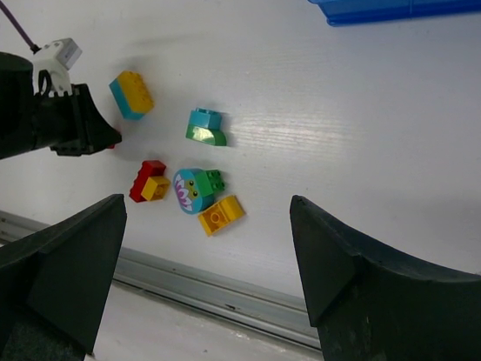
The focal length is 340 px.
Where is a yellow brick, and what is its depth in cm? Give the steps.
Pixel: (136, 91)
Edge pixels: (125, 71), (145, 112)
Span in the image = √((145 − 125)² + (112 − 71)²) = 46 px
Real span ≈ 6.9 cm
Depth = focal length × real span / span in the image = 340 × 6.9 / 46 = 51.0 cm
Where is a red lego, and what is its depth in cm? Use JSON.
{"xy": [153, 168], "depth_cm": 49.3}
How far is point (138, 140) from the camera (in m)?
0.543
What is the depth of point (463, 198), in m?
0.338
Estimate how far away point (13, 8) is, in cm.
70.5
